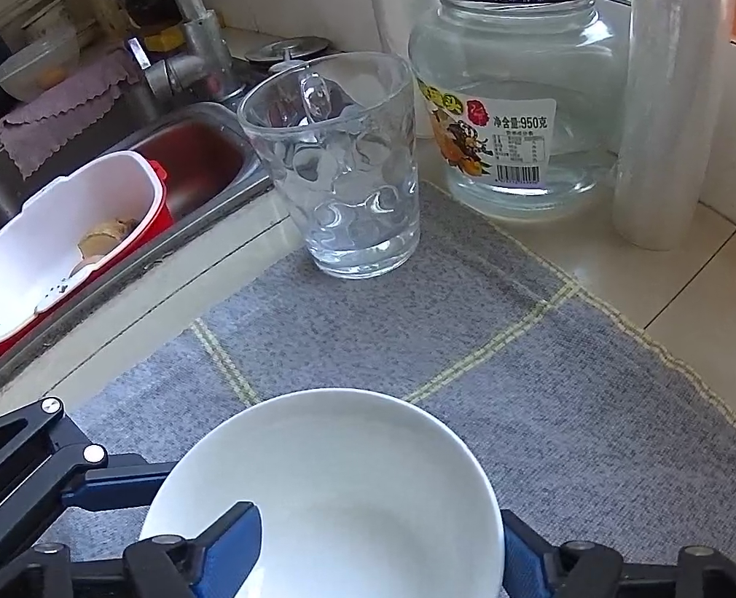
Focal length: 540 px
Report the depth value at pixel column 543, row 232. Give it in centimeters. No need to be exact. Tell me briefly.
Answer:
The camera is 28 cm from pixel column 543, row 232.
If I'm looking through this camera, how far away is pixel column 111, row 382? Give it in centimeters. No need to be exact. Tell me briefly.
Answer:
It's roughly 27 cm from the lens.
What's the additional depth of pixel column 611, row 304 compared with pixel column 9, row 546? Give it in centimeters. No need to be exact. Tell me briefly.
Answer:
by 12 cm
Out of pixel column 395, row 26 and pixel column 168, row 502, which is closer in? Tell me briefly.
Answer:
Pixel column 168, row 502 is nearer.
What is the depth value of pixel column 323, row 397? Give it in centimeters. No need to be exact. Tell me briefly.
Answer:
It's about 15 cm away.
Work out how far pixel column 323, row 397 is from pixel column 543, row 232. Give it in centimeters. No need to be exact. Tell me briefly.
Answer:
Best guess: 18 cm.
